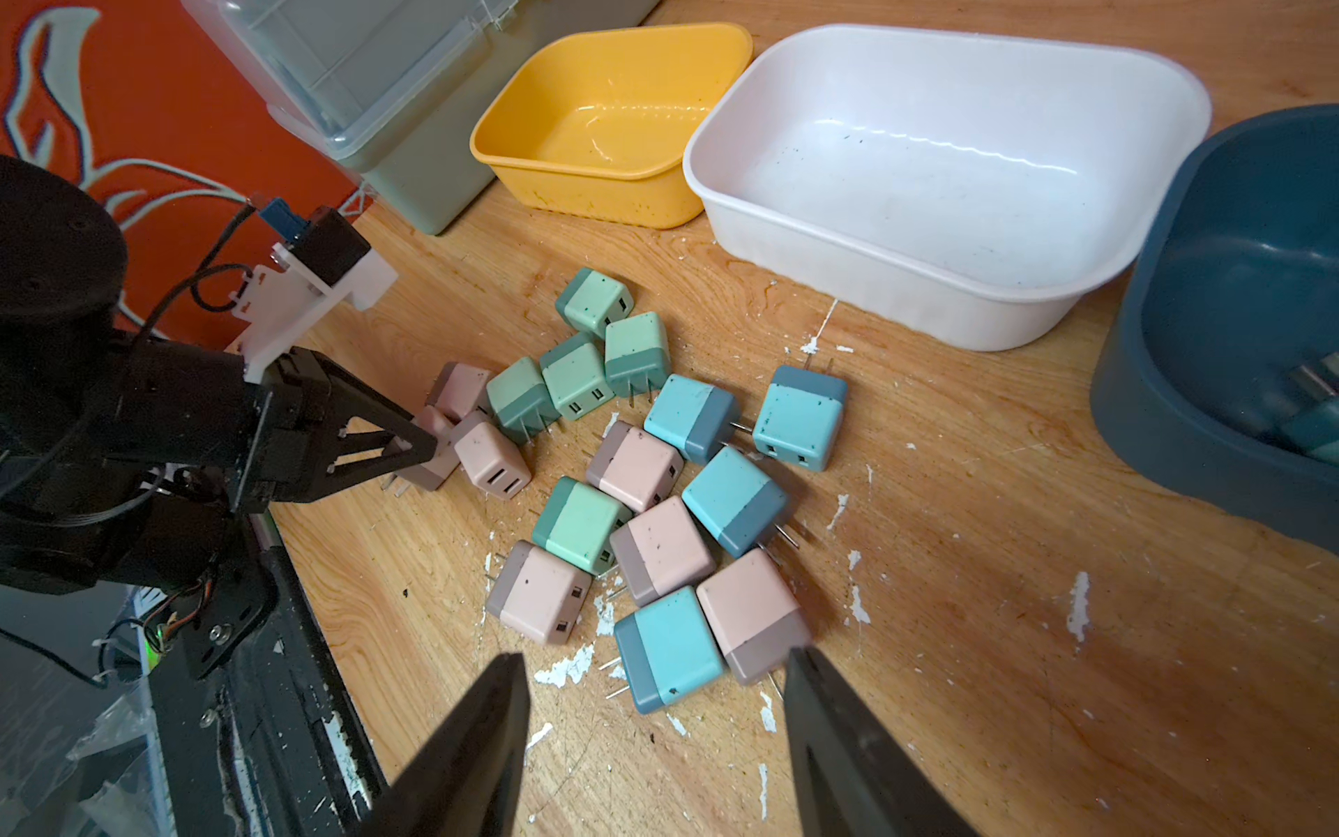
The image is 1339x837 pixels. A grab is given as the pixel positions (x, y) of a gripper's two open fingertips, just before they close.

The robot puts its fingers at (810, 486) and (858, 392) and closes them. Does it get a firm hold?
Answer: Yes

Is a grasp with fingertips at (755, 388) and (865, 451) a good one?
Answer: Yes

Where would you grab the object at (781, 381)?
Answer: [[753, 411], [860, 443]]

